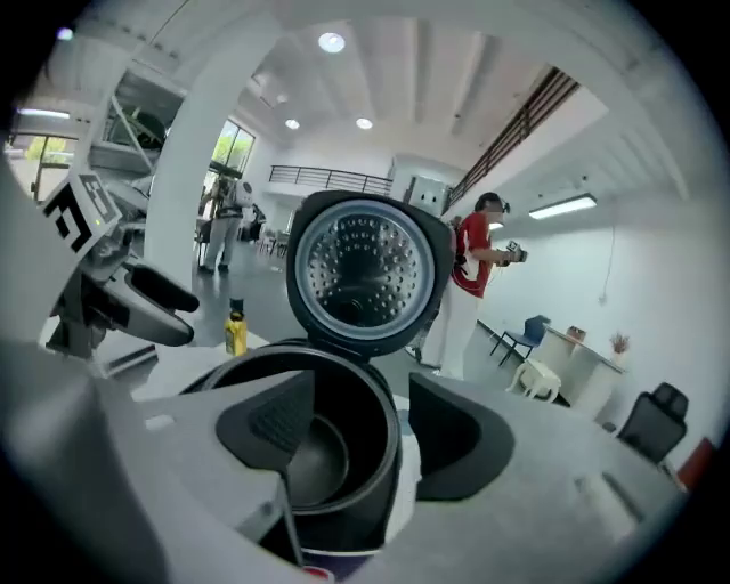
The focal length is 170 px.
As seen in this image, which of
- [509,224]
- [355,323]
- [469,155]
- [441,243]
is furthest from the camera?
[469,155]

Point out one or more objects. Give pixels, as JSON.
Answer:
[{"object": "pot", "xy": [318, 456]}]

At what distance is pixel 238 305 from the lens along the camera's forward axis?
36.0 centimetres

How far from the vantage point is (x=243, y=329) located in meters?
0.380

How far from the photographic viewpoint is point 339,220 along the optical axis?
260 mm

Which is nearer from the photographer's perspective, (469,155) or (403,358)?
(403,358)

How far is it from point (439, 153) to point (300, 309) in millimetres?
6602

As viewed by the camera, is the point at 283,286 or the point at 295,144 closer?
the point at 283,286

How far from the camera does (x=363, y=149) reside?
490.2 cm

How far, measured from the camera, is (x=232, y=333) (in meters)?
0.362

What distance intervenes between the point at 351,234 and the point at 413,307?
0.152 m

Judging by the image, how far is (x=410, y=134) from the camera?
440.2 cm

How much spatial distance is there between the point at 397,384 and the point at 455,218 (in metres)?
3.871

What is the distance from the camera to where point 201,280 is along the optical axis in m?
1.838

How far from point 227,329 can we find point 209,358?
0.132 metres

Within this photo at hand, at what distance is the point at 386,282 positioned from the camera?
27.3 cm

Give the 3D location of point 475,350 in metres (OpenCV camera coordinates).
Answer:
(1.690, 0.930, 2.202)

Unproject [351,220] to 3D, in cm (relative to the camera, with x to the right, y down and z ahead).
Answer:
(-1.4, -10.5, 25.7)
